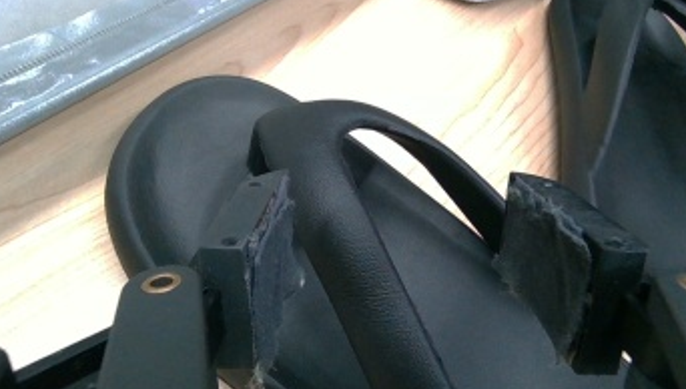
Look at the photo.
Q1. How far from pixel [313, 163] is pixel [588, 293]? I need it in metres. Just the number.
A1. 0.088

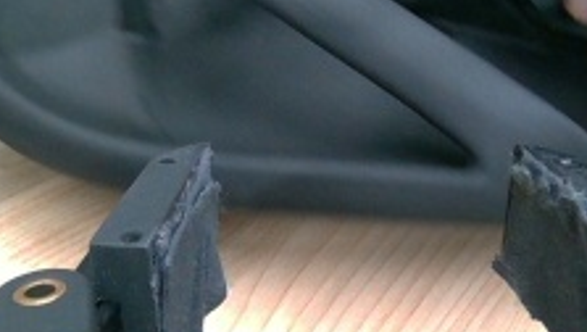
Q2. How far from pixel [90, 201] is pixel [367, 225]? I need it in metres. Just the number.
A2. 0.109

